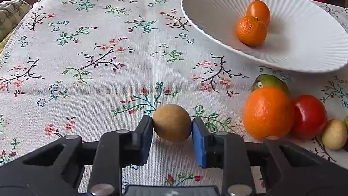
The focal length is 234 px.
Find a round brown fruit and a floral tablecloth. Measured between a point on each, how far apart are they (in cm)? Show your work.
Round brown fruit: pixel (172, 122), depth: about 14.6 cm
Floral tablecloth: pixel (104, 49), depth: about 24.7 cm
Gap across the image: about 9.3 cm
Depth gap = 24.7 - 14.6 = 10.1 cm
Total distance = sqrt(gap across the image^2 + depth gap^2) = sqrt(9.3^2 + 10.1^2) = 13.7 cm
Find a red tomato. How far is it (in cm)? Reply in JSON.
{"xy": [308, 116], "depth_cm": 15.6}
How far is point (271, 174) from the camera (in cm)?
7.5
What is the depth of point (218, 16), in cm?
28.1
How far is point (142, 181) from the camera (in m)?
0.14
